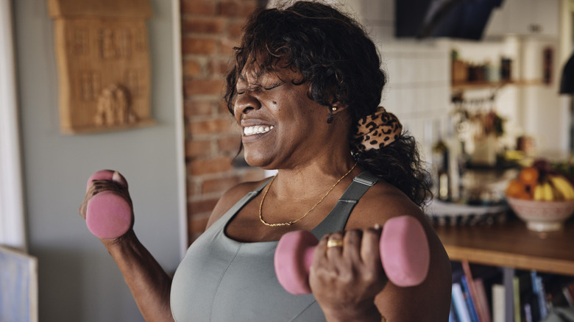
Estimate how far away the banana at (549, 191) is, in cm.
235.7
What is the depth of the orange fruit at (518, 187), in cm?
243.2
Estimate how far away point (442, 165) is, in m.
3.654
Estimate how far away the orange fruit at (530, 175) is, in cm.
240.8
